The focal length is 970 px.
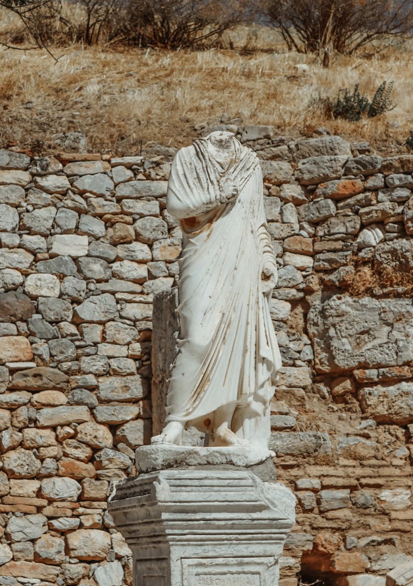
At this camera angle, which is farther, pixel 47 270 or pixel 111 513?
pixel 47 270

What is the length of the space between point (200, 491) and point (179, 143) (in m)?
5.91

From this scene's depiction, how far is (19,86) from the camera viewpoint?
428 inches

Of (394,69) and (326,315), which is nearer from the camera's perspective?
(326,315)

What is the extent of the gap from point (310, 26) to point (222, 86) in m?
4.33

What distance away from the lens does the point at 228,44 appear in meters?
15.5

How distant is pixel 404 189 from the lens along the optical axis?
903cm

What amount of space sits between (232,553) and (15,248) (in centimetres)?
512

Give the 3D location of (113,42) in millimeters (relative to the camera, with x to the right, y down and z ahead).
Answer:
(-1355, -3644, 14047)

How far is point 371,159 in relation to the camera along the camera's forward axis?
9180 mm

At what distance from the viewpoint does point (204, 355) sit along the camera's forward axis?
4.62m

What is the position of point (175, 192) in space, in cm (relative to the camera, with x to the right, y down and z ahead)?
(-16, -51, 492)

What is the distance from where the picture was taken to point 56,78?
37.5ft

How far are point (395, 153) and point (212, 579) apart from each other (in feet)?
20.5

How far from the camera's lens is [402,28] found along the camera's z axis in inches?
682

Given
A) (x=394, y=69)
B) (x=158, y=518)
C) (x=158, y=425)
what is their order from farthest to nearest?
(x=394, y=69)
(x=158, y=425)
(x=158, y=518)

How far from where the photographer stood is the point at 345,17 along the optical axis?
49.9ft

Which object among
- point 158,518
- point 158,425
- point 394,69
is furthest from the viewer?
point 394,69

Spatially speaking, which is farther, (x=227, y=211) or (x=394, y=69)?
(x=394, y=69)

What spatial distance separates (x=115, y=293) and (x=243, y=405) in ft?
14.1

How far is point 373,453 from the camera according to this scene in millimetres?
8461

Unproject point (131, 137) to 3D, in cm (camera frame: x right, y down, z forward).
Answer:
(-74, -155, 965)

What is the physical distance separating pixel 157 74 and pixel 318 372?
4.92 m
